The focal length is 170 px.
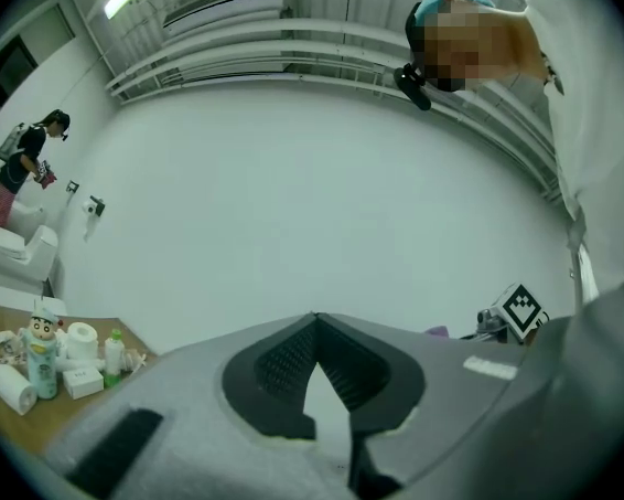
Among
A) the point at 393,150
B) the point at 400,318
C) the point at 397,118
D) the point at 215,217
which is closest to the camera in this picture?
the point at 400,318

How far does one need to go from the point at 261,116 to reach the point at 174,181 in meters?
0.680

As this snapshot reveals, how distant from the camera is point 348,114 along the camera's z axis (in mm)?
868

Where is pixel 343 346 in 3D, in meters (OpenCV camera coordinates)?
(0.017, 0.052, 0.084)

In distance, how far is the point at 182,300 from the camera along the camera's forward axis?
0.580 metres

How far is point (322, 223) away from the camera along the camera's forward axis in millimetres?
665

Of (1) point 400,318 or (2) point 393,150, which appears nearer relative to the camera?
(1) point 400,318

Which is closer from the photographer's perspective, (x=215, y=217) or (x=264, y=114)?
(x=215, y=217)

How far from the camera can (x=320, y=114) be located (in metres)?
0.862

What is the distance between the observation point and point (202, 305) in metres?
0.579

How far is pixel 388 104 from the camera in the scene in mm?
927

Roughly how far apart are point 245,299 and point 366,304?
0.447 m

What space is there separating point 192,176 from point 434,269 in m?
1.284

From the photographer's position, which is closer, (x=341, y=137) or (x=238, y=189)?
(x=238, y=189)

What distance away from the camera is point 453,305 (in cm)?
57.9

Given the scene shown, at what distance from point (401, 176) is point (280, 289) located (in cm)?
78.8

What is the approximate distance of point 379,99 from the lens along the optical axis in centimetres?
93.9

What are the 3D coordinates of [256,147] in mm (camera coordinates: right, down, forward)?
(-309, -557, 780)

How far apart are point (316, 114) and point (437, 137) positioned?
2.856ft

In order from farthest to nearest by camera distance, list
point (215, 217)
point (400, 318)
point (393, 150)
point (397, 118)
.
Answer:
point (397, 118) > point (393, 150) > point (215, 217) > point (400, 318)

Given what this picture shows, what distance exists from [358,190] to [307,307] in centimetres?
54.4

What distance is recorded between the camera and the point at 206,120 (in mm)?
867

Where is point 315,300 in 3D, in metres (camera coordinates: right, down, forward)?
(0.014, 0.184, 0.593)
